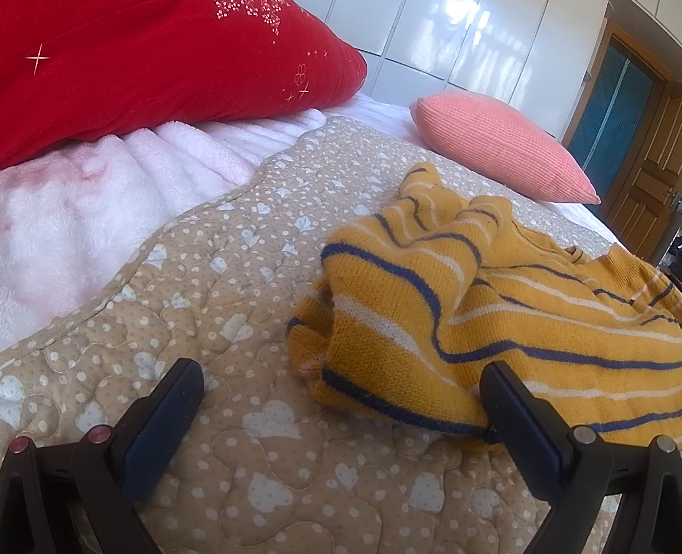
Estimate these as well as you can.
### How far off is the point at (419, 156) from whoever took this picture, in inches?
18.9 in

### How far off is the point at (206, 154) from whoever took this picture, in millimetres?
266 mm

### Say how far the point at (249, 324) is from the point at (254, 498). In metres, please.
0.078 m

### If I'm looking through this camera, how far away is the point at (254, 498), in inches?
3.3 in

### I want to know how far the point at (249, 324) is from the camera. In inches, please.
5.7 in

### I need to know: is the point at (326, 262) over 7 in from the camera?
no

